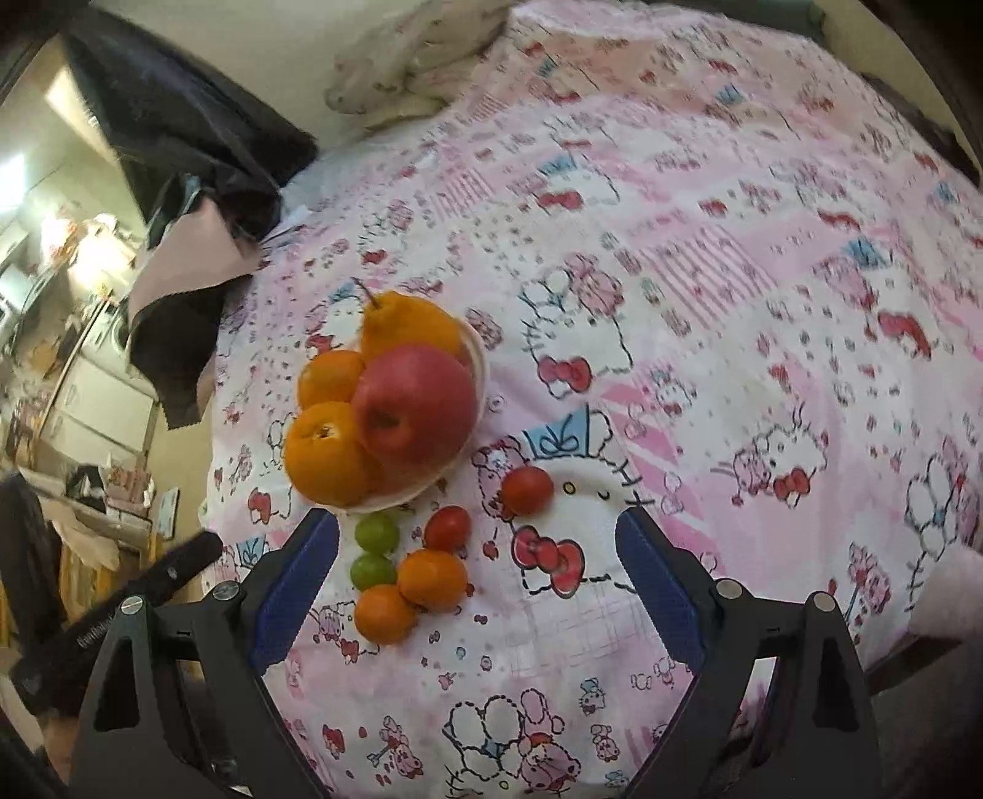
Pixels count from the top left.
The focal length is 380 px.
> With an aperture of 10 centimetres, is the gripper too narrow for the red apple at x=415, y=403? Return JSON.
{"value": false}
> In camera terms, the target is the red apple at x=415, y=403: what left/right, up/down and forward/back move should the white bowl at x=472, y=342 make to get there? Use cm. Count right and up and forward as positive. Return JSON.
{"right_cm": -3.3, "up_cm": -5.3, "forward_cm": -9.5}
